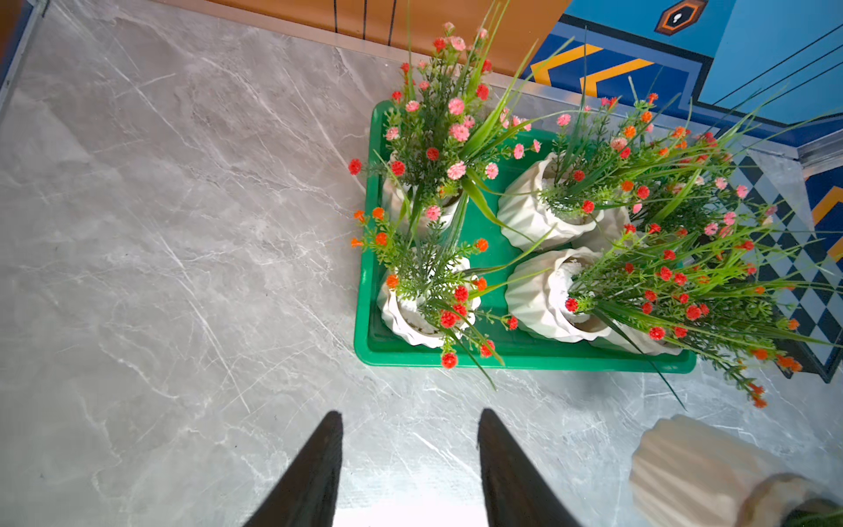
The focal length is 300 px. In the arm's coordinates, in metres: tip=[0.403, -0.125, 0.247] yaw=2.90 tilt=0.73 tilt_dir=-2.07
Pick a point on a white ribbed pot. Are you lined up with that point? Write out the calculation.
White ribbed pot: at (405, 321)
Going straight down, the gripper lands at: (370, 369)
Offset right in the image ≈ 0.027 m
Offset up in the image ≈ 0.038 m
Image right, in the arm's axes = (cos(yaw), sin(yaw)) = (cos(2.90), sin(2.90)) = (-0.971, 0.239)
Image up, in the arm's axes = (-sin(yaw), cos(yaw)) = (-0.239, -0.971)
Move = offset right · image right + offset up · image up = 0.027 · (-0.971, 0.239) + 0.038 · (-0.239, -0.971) = (-0.035, -0.030) m
Goal = tip + move = (0.403, -0.125) + (-0.035, -0.030) = (0.368, -0.155) m
Distance to move = √((-0.035)² + (-0.030)²) = 0.046 m
Lined up (within 0.02 m)? 0.046 ≥ 0.02, so no
